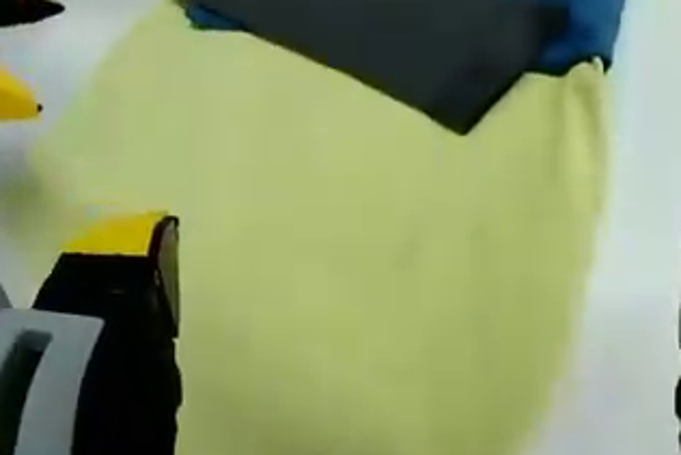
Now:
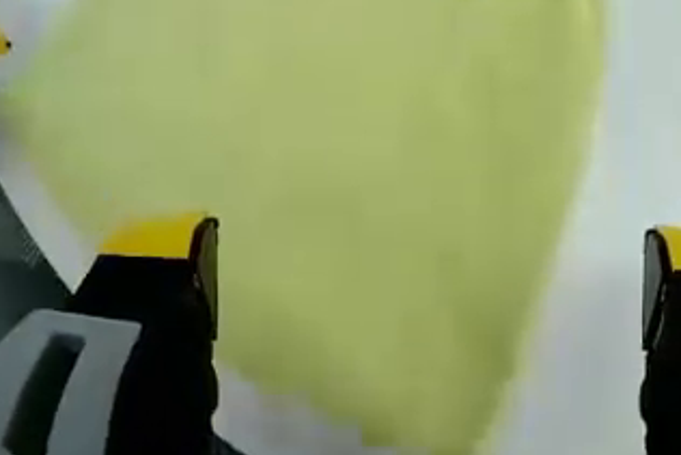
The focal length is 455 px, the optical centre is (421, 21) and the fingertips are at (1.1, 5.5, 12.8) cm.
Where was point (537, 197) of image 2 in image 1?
[528, 365]
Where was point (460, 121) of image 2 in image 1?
[454, 289]
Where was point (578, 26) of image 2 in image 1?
[578, 177]
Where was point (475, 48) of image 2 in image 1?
[469, 208]
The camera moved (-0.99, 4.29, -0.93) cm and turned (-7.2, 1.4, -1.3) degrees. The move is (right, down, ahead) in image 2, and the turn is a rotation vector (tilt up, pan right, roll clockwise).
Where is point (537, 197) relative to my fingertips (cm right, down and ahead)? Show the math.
Match in image 1: (528, 365)
Lens distortion: too large to triangulate
Depth ≈ 14.6 cm
Right of the camera ≈ 4.0 cm
Down from the camera ≈ 6.1 cm
From the fingertips = (right, down, depth) - fingertips = (4.0, 6.1, 14.6) - (1.1, 5.5, 12.8) = (2.9, 0.6, 1.8) cm
Would the fingertips close on that exact spot? no
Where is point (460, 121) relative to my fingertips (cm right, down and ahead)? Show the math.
Match in image 1: (454, 289)
Lens distortion: too large to triangulate
Depth ≈ 17.1 cm
Right of the camera = (x - centre x) · depth / focal length = (460 - 421) · 17.1 / 455 = 1.5 cm
Down from the camera = (y - centre y) · depth / focal length = (121 - 21) · 17.1 / 455 = 3.8 cm
From the fingertips = (right, down, depth) - fingertips = (1.5, 3.8, 17.1) - (1.1, 5.5, 12.8) = (0.4, -1.7, 4.3) cm
Would the fingertips close on that exact spot? no
